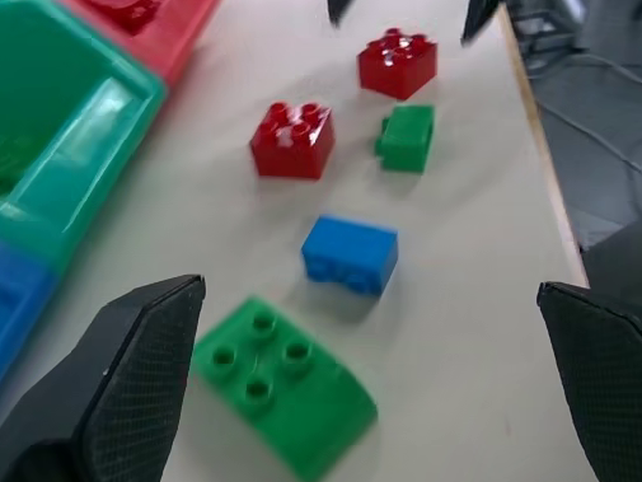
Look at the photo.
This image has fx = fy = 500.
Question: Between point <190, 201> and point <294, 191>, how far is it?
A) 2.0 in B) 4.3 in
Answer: A)

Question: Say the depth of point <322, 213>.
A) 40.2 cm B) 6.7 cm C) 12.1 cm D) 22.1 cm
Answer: D)

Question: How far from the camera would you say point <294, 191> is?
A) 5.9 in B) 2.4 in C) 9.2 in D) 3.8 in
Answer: C)

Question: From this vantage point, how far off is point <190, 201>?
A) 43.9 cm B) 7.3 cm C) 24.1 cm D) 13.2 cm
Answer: C)

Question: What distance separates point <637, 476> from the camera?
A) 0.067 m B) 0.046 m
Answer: A)

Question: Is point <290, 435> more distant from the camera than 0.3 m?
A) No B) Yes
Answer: A)

